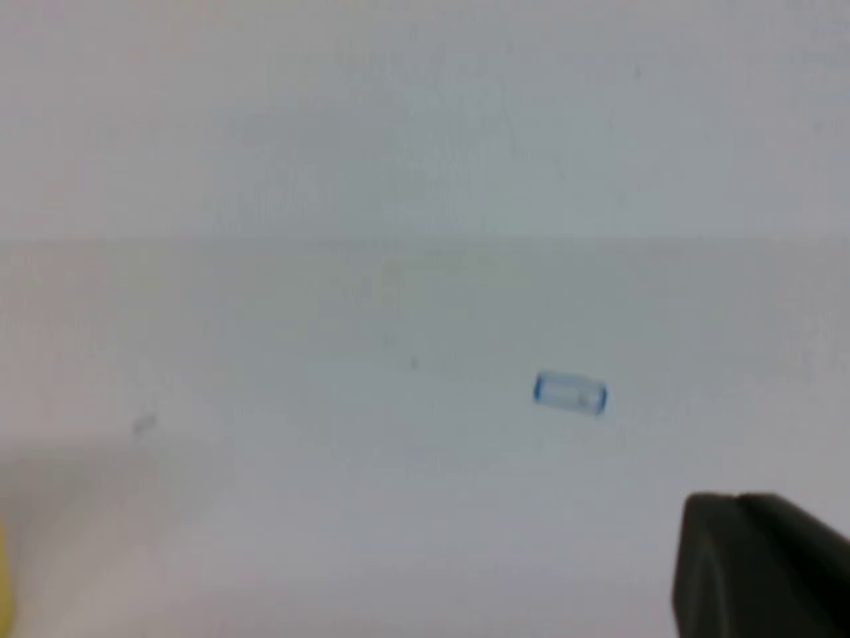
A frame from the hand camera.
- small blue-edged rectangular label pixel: (x=570, y=395)
